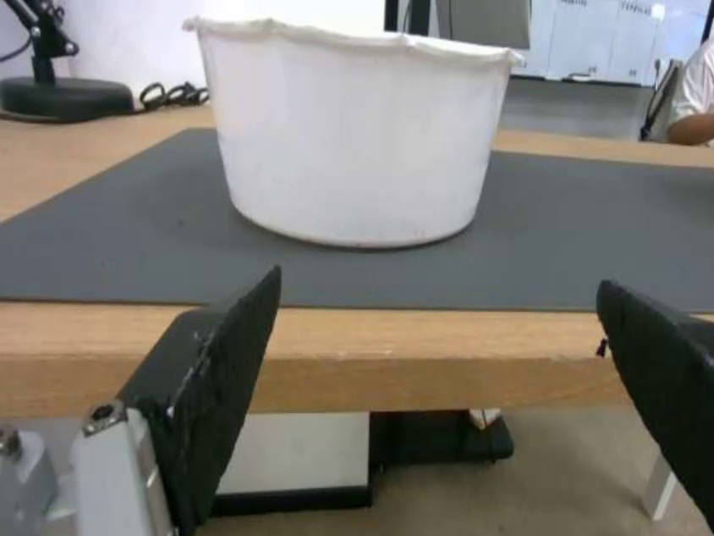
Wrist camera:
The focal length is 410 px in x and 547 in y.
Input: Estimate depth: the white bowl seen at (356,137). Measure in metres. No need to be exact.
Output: The white bowl seen at (356,137) lies at roughly 0.24 metres from the camera.
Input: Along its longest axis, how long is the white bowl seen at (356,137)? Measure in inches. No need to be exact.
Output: Lengthwise, the white bowl seen at (356,137) comes in at around 7 inches.
